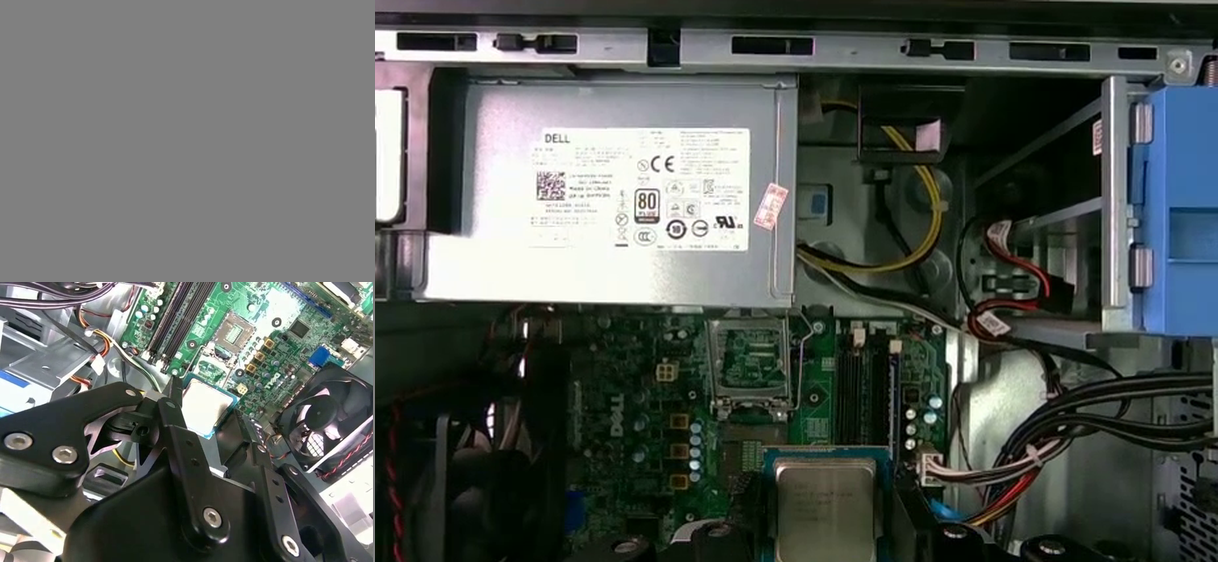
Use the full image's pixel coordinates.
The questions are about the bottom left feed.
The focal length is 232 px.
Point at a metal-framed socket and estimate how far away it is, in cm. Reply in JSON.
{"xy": [235, 332], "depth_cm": 28.3}
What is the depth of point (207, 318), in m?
0.270
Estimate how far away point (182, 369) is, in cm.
30.8
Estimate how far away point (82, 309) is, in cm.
28.0
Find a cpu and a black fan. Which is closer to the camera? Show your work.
Cpu: at (204, 404), depth ~ 15.2 cm
Black fan: at (324, 422), depth ~ 22.4 cm
Comparison: 15.2 < 22.4
Closer: cpu
